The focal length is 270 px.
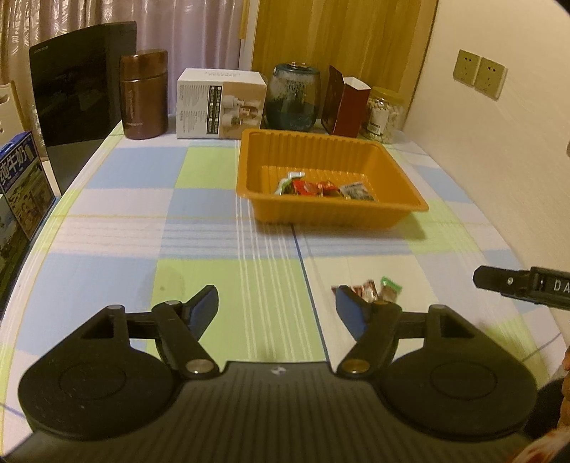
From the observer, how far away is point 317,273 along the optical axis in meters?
0.315

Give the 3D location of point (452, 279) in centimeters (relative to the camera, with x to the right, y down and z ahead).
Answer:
(25.6, 7.8, 32.7)

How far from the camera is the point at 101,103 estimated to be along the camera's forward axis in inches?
23.52

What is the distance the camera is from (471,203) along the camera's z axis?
1.652 ft

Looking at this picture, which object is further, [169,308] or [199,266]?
[199,266]

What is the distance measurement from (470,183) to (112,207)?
742mm

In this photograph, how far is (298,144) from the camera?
46.5 centimetres

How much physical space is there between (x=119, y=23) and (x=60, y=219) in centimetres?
66.3

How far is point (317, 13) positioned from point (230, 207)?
0.535 meters

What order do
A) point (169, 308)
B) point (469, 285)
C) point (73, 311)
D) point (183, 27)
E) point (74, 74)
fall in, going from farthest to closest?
point (183, 27)
point (74, 74)
point (469, 285)
point (73, 311)
point (169, 308)

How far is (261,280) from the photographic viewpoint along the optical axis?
297mm

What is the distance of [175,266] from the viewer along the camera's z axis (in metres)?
0.291

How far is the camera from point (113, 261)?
277 millimetres

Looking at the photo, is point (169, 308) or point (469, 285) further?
point (469, 285)

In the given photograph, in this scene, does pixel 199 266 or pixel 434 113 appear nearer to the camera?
pixel 199 266

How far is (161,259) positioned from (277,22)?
1.919ft

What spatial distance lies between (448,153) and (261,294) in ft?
2.031

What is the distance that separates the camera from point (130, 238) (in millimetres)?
309

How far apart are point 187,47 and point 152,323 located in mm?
1504

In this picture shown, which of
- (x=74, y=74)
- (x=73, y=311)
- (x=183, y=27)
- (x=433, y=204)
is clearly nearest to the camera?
(x=73, y=311)

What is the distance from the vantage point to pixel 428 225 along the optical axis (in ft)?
1.358

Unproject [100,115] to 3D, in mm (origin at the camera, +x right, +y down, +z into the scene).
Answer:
(-539, -336, 623)

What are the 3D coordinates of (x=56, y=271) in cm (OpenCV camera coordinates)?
(-27.8, 5.7, 24.5)
